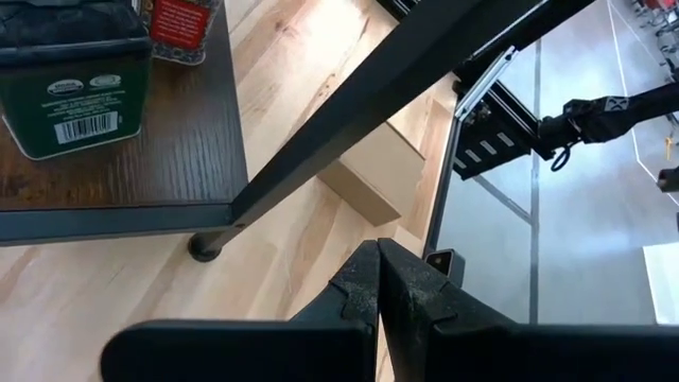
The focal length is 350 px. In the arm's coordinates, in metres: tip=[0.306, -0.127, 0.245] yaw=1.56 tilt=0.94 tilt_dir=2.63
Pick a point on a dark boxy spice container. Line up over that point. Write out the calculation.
Dark boxy spice container: at (76, 42)
Going straight down, the gripper lands at: (196, 318)
Offset right in the image ≈ -0.104 m
Offset up in the image ≈ 0.086 m
Image right, in the arm's axes = (cos(yaw), sin(yaw)) = (cos(1.56), sin(1.56)) = (0.011, 1.000)
Image up, in the arm's axes = (-sin(yaw), cos(yaw)) = (-1.000, 0.011)
Move = offset right · image right + offset up · image up = -0.104 · (0.011, 1.000) + 0.086 · (-1.000, 0.011) = (-0.087, -0.103) m
Target = tip + move = (0.306, -0.127) + (-0.087, -0.103) = (0.219, -0.230) m
Distance to move = √((-0.087)² + (-0.103)²) = 0.135 m
Lined up before moving (within 0.02 m)? 0.135 ≥ 0.02, so no
